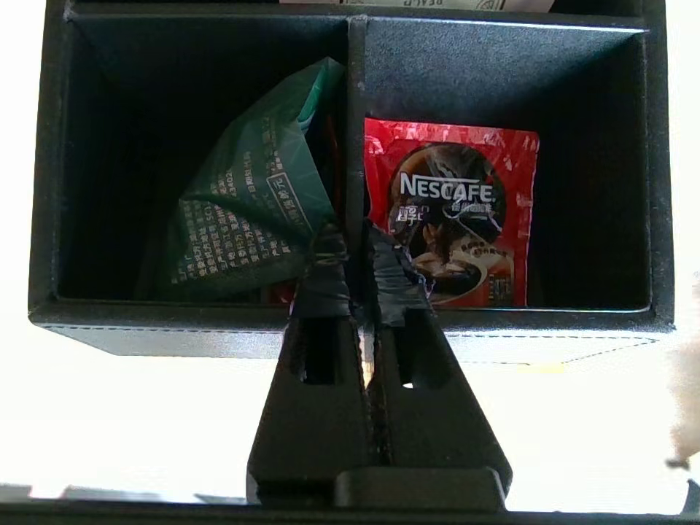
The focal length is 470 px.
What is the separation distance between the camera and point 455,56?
0.594 feet

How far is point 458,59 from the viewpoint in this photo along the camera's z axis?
7.17 inches

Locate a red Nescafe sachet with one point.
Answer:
[453,207]

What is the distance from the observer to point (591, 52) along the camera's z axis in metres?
0.188

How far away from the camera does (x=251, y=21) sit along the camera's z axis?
0.548 feet

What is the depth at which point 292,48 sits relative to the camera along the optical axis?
0.183 m

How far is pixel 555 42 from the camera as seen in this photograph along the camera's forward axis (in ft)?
0.609

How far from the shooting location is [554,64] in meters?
0.192

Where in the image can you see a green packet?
(249, 211)

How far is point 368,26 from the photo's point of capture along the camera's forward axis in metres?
0.176
